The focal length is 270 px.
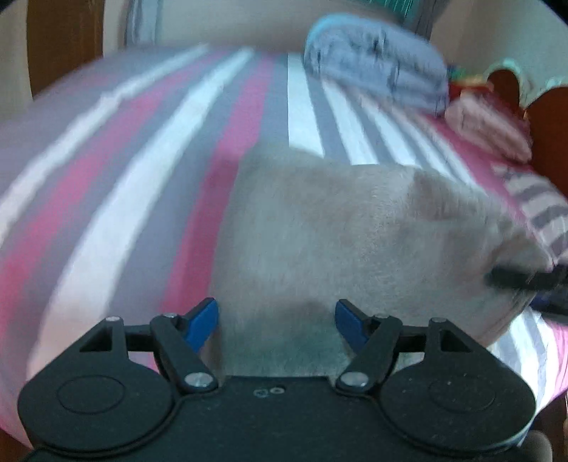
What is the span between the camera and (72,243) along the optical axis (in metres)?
0.20

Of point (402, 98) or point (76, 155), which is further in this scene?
point (402, 98)

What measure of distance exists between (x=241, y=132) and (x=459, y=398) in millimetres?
418

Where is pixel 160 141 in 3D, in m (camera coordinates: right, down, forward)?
(-0.179, -0.142, 0.338)

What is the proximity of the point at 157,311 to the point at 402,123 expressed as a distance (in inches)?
28.21

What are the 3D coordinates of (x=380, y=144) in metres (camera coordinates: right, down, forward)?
(0.196, -0.186, 0.471)

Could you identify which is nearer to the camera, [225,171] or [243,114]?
[225,171]

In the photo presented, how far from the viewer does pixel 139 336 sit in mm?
84

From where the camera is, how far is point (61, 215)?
0.22m

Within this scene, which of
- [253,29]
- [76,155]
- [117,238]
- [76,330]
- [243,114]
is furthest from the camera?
[253,29]

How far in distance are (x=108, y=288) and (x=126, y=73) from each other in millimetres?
737

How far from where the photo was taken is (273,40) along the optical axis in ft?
4.33

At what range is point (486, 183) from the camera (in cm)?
53.1

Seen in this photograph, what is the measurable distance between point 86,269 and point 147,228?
7.4cm

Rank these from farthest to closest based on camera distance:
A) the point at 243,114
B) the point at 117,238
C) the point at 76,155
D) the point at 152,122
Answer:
the point at 243,114, the point at 152,122, the point at 76,155, the point at 117,238

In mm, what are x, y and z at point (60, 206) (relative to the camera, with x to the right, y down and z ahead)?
(-261, -38, 225)

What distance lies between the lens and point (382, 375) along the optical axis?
2.42 inches

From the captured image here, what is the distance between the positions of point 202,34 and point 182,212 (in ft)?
5.59

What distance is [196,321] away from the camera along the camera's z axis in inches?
4.49

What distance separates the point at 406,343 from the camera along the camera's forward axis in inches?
3.47

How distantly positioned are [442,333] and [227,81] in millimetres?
689

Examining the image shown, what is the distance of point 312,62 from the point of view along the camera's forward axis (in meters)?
0.74
